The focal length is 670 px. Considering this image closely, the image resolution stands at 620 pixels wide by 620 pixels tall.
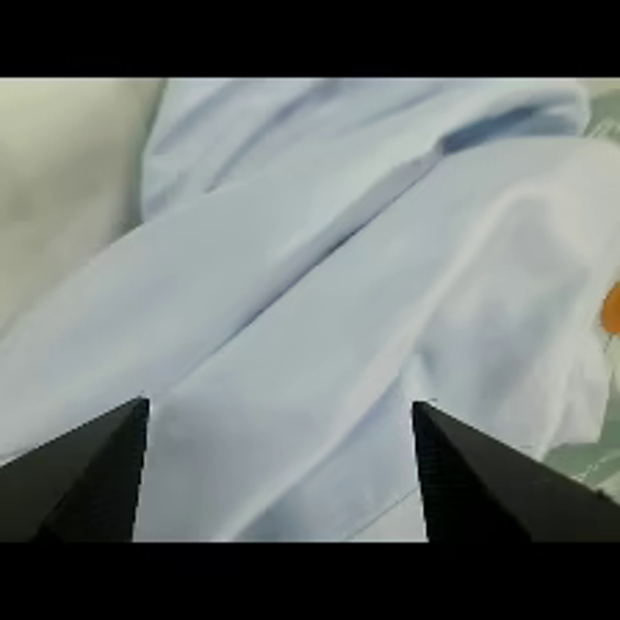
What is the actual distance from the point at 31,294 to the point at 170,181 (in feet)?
0.217

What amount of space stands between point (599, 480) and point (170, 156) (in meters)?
0.351

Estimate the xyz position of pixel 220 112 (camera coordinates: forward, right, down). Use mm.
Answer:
(251, -26, -79)

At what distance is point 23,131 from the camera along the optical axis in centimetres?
22.8

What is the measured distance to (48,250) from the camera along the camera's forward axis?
24.2 centimetres

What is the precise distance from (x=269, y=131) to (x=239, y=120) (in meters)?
0.013

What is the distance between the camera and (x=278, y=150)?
26.4cm

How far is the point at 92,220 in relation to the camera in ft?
0.807

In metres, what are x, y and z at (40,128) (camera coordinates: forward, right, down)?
(0.231, -0.086, -0.067)

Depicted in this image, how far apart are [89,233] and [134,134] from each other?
0.040 m

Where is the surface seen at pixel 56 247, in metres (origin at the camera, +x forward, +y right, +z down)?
(0.243, -0.085, -0.027)

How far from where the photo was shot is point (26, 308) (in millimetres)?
244

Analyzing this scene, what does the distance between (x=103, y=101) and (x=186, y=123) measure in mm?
30

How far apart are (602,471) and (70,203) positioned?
37.0 centimetres

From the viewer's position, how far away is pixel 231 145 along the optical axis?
0.840 feet

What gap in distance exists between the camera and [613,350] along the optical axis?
0.403m

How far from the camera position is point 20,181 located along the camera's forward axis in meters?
0.232

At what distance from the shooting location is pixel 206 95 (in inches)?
9.75
